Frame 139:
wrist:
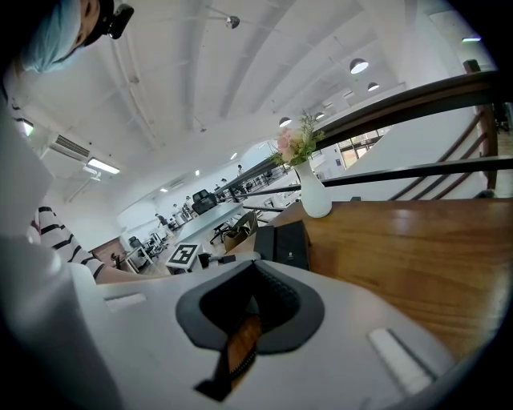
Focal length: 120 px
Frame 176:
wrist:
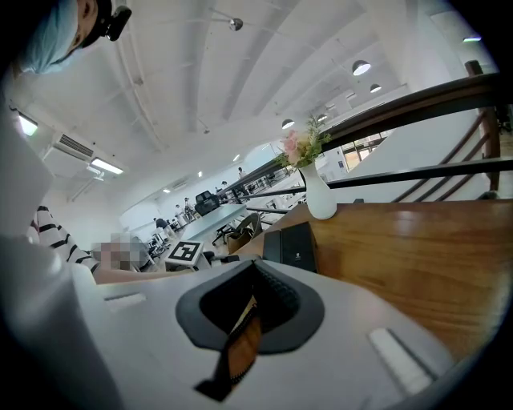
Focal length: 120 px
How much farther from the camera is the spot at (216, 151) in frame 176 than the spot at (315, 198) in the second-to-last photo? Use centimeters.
431.1 cm.

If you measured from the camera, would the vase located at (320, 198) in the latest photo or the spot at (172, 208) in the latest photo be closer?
The vase located at (320, 198) in the latest photo.

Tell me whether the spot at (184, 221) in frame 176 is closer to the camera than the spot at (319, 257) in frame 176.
No.

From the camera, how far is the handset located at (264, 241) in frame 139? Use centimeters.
31.3 cm.

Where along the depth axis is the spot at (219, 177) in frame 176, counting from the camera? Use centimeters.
563.4 cm.

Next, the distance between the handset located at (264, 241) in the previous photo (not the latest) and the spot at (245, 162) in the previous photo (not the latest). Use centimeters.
585.4 cm.

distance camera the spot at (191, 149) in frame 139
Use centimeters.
433.9 cm.

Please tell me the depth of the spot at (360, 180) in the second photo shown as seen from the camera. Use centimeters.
39.9 cm.

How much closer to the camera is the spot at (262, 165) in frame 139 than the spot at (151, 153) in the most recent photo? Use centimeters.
288.5 cm.

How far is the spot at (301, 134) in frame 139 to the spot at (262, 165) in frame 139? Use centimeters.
57.8 cm.

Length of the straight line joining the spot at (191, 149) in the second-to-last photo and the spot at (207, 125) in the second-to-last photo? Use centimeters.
117.1 cm.

